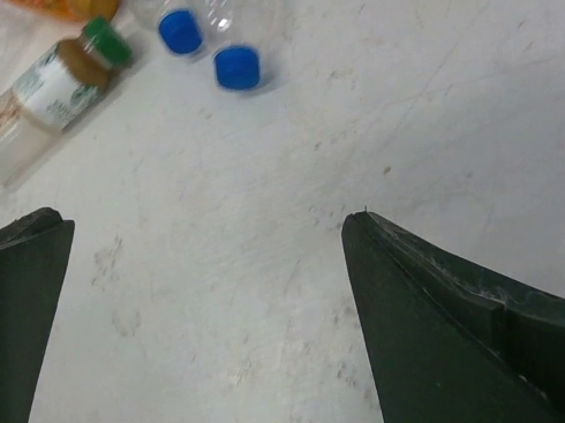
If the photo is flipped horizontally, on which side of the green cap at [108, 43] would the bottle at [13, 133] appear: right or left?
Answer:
right
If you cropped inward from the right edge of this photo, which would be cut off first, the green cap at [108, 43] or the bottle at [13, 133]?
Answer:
the green cap
